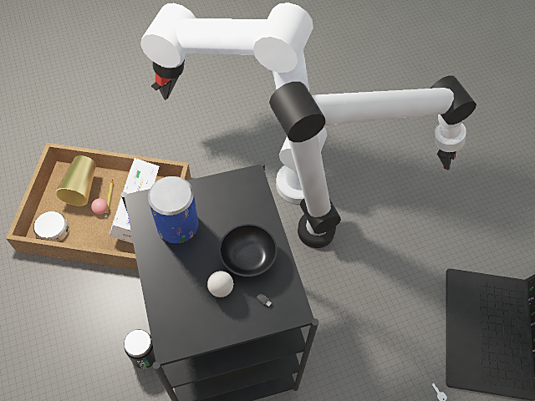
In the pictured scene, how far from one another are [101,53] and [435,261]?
4.002 feet

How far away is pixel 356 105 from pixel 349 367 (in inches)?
25.38

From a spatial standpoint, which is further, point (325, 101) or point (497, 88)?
point (497, 88)

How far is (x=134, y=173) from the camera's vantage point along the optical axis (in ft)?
5.001

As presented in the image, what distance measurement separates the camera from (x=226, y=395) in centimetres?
135.3

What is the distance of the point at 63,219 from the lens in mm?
1543

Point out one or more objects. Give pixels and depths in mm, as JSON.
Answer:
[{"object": "jar", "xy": [140, 348], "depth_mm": 1306}, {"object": "cup", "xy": [77, 181], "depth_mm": 1522}]

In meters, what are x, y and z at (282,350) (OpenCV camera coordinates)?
(0.027, 0.280, 1.094)

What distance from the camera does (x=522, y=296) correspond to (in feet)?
4.897

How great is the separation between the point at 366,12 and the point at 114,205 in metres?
1.088

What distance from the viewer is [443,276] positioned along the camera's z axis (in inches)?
60.21

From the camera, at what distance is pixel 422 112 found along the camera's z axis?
125.2 centimetres

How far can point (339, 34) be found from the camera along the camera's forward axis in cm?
196.3

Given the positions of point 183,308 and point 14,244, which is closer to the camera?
point 183,308

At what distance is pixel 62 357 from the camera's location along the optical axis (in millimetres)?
1399

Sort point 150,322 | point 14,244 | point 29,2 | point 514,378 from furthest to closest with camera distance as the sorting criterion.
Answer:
point 29,2
point 14,244
point 514,378
point 150,322

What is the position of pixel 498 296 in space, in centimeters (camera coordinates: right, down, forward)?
(58.7, 24.5, 149.0)

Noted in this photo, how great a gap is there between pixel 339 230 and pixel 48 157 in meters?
0.826
